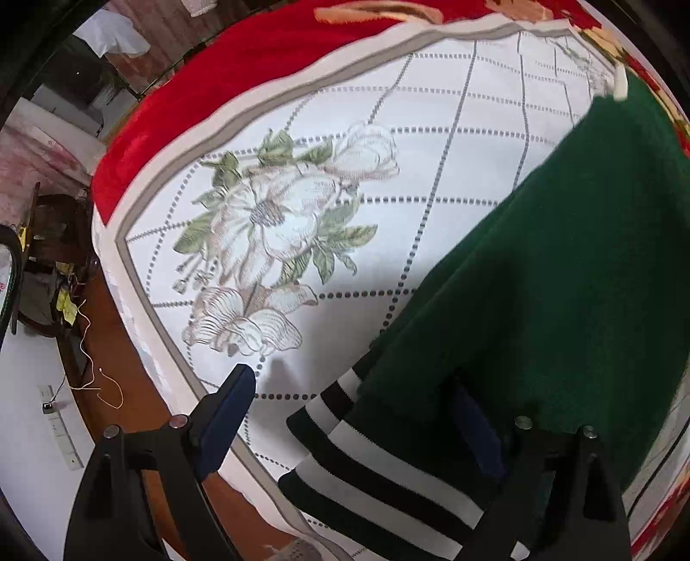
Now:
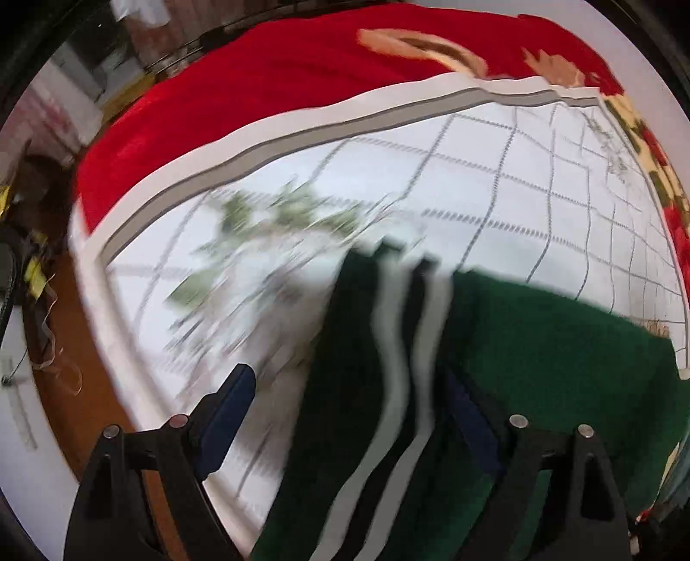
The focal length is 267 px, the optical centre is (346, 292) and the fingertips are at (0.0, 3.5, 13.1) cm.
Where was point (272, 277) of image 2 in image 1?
[260, 207]
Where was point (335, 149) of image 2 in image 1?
[304, 101]
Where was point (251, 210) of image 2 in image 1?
[237, 163]
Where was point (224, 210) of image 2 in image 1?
[214, 169]
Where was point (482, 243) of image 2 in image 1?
[457, 149]
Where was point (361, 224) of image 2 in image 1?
[333, 152]
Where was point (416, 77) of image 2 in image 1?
[372, 33]
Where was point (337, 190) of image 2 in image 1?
[308, 132]
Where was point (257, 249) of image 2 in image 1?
[245, 189]
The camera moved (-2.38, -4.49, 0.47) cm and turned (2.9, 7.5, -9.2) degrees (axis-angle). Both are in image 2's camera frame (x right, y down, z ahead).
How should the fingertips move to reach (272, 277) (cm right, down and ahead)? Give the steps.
In image 1: (260, 207)
Lens distortion: too large to triangulate
Depth ~ 13.6 cm
Right of the camera = (x - centre x) * depth / focal length = (272 - 346) * 13.6 / 267 = -3.8 cm
Down from the camera = (y - centre y) * depth / focal length = (277 - 292) * 13.6 / 267 = -0.8 cm
From the fingertips = (right, down, depth) - fingertips = (-3.8, -0.8, 13.6) - (0.0, 3.5, 13.1) = (-3.8, -4.3, 0.5) cm
Between the fingers? no
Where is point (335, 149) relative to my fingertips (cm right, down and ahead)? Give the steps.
In image 1: (304, 101)
Lens distortion: too large to triangulate
Depth ~ 17.0 cm
Right of the camera ~ -0.8 cm
Down from the camera ~ -10.2 cm
From the fingertips = (right, down, depth) - fingertips = (-0.8, -10.2, 17.0) - (0.0, 3.5, 13.1) = (-0.8, -13.7, 3.9) cm
Between the fingers? no
